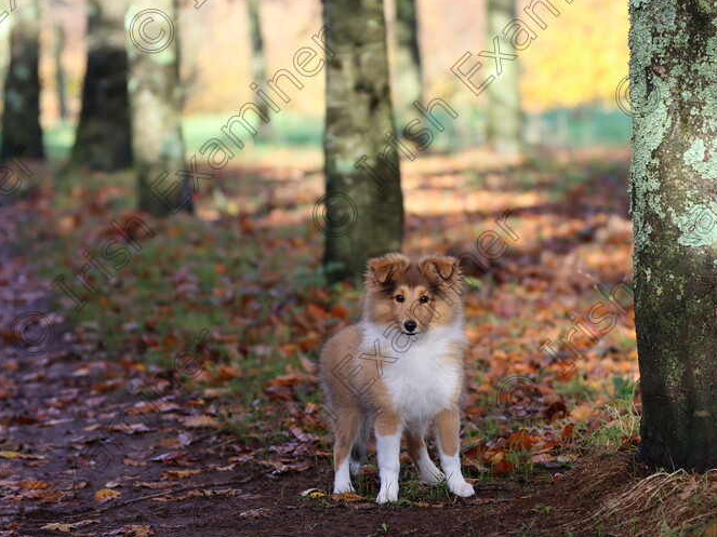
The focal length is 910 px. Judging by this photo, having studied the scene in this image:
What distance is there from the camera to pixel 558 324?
958 cm

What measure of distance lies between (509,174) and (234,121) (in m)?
20.0

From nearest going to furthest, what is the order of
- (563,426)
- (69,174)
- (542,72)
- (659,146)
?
(659,146) → (563,426) → (69,174) → (542,72)

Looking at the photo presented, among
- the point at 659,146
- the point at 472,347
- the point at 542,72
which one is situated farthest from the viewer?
the point at 542,72

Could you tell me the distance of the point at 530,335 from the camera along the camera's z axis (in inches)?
365

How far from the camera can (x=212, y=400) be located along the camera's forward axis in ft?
27.3

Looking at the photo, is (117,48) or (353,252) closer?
(353,252)

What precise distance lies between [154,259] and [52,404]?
4.54m

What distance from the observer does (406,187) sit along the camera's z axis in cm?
1912

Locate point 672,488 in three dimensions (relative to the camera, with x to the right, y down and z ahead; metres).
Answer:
(1.52, 1.07, 4.44)

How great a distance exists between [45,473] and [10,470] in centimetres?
29

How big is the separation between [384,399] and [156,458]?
245 centimetres

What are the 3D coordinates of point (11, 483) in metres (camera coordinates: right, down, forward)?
(-2.53, 1.57, 6.65)

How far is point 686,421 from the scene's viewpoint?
4.56 meters

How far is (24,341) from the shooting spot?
37.1ft

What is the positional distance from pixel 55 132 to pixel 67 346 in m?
31.2

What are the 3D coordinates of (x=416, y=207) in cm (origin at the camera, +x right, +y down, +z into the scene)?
(105, -109, 1647)

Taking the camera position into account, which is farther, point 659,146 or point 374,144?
point 374,144

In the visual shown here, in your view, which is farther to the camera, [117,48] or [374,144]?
[117,48]

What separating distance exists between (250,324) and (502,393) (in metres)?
3.57

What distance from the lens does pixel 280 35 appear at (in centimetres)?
7102

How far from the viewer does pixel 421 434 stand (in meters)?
5.66

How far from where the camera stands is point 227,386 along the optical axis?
27.6 feet
